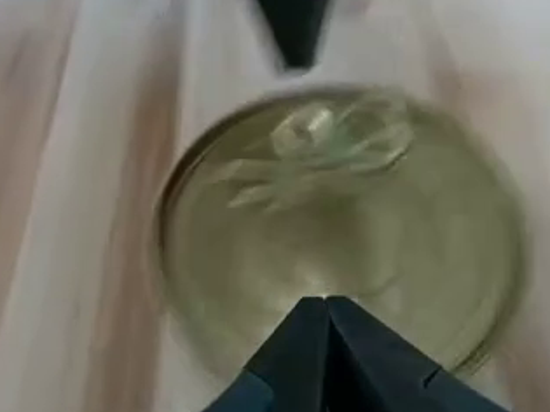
Input: quick check: the spot at <528, 407> or the spot at <264, 7> closer to cam?
1: the spot at <528, 407> 2: the spot at <264, 7>
Output: 1
Input: what depth is the spot at <91, 180> at
1: 4.3 inches 2: 7.2 inches
Output: 2
Input: Find which of the spot at <233, 234> and the spot at <278, 362> lies farther from the camera.
1: the spot at <278, 362> 2: the spot at <233, 234>
Output: 2
Input: camera to the spot at <163, 330> distance pls
1: 6.0 inches 2: 11.2 inches 3: 3.2 inches 4: 1.7 inches
Output: 1
Input: what depth is the spot at <275, 219> at
1: 9.1 inches 2: 3.3 inches 3: 2.0 inches 4: 5.5 inches
Output: 4
Input: What's the spatial distance between the spot at <275, 219> and the spot at <528, 407>?
1: 3.1 inches 2: 1.6 inches
Output: 1
Input: Work out how far the spot at <91, 180> is from the spot at <278, 362>.
1: 5.0 inches 2: 2.4 inches
Output: 1
